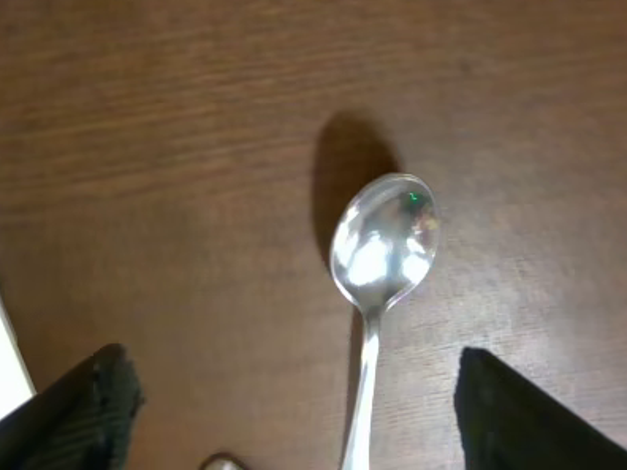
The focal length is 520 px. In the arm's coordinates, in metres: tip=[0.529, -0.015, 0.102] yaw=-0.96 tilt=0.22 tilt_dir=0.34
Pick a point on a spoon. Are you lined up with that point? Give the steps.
Spoon: pixel (388, 225)
Spot straight below the gripper: (276, 214)
Error right in the image ≈ 0.042 m
Error up in the image ≈ -0.001 m
Image right, in the arm's axes = (cos(yaw), sin(yaw)) = (cos(-0.96), sin(-0.96)) = (0.574, -0.819)
Image up, in the arm's axes = (-sin(yaw), cos(yaw)) = (0.819, 0.574)
Move = error right * image right + error up * image up = 0.042 * (0.574, -0.819) + (-0.001) * (0.819, 0.574) = (0.023, -0.035) m
Goal = tip + move = (0.529, -0.015) + (0.023, -0.035) = (0.552, -0.050) m
Length of the move = sqrt(0.023^2 + (-0.035)^2) = 0.042 m
Lined up (within 0.02 m)? 0.042 >= 0.02, so no
